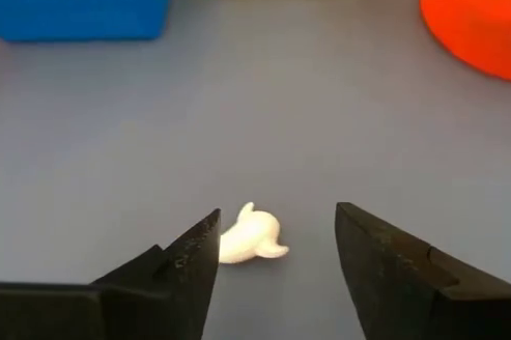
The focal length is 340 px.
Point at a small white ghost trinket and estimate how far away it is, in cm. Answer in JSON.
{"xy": [252, 235], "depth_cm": 12.2}
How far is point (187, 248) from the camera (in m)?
0.072
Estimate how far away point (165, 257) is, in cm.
6.8
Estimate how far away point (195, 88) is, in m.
0.166
